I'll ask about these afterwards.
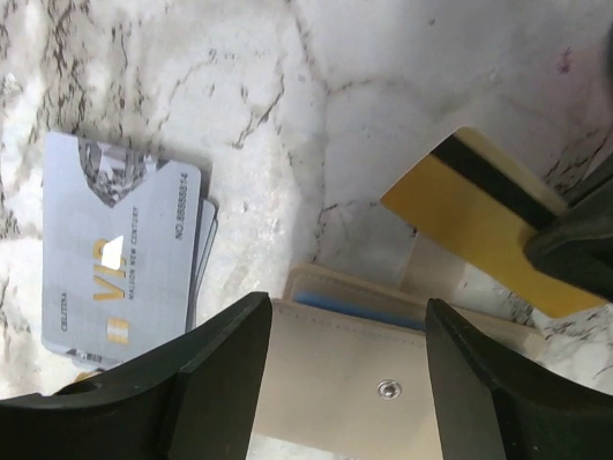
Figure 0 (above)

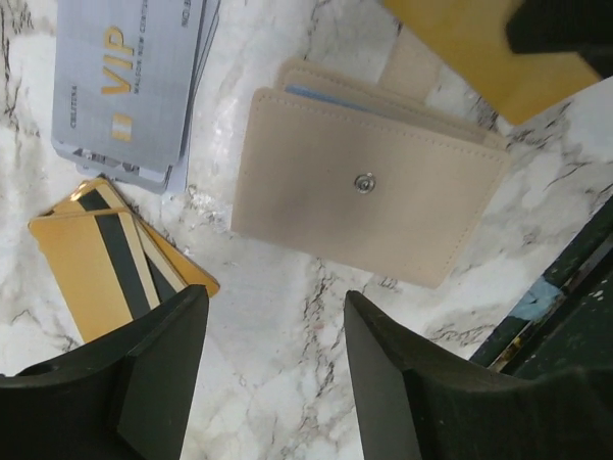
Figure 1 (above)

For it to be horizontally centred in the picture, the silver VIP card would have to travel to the right.
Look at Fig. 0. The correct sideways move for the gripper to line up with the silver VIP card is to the left.
